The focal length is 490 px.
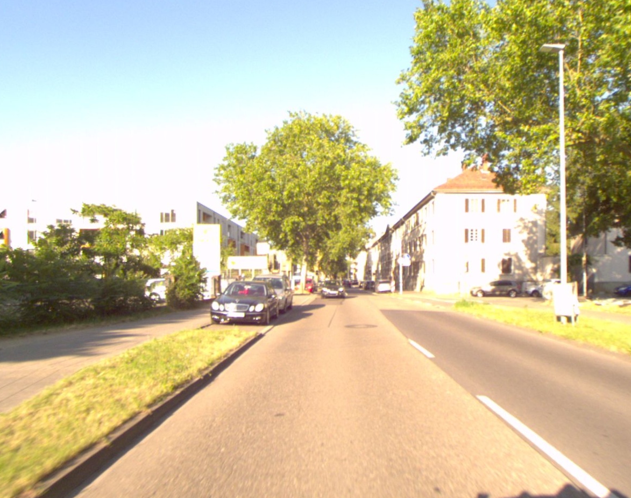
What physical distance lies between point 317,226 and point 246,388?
44543 millimetres

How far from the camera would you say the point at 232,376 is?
8421mm

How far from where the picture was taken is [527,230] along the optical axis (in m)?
45.7

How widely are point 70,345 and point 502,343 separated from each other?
1021cm

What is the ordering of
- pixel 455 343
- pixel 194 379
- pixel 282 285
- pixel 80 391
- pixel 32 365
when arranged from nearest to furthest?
pixel 80 391
pixel 194 379
pixel 32 365
pixel 455 343
pixel 282 285

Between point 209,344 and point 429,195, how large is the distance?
40898 millimetres

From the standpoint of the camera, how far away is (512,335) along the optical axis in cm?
1370

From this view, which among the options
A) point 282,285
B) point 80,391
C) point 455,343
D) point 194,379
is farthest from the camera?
point 282,285

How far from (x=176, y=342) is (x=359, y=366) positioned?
4.82 metres

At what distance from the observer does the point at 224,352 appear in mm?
10044

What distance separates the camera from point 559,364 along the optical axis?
358 inches

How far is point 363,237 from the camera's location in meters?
74.3

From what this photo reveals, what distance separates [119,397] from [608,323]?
50.3 ft

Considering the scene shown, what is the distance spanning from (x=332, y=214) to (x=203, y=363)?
125 ft

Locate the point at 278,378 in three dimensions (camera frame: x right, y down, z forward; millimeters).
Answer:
(-597, 2164, 8052)

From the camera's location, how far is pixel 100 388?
6919 millimetres

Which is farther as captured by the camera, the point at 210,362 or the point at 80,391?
the point at 210,362

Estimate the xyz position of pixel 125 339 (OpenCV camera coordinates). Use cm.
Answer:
(-469, 226, 1225)

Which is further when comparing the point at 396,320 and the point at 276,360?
the point at 396,320

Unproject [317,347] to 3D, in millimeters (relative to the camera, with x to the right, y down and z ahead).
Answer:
(81, 2306, 11275)

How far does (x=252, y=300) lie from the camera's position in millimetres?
15933

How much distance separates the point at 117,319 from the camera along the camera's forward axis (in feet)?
53.7

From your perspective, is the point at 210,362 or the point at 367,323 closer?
the point at 210,362
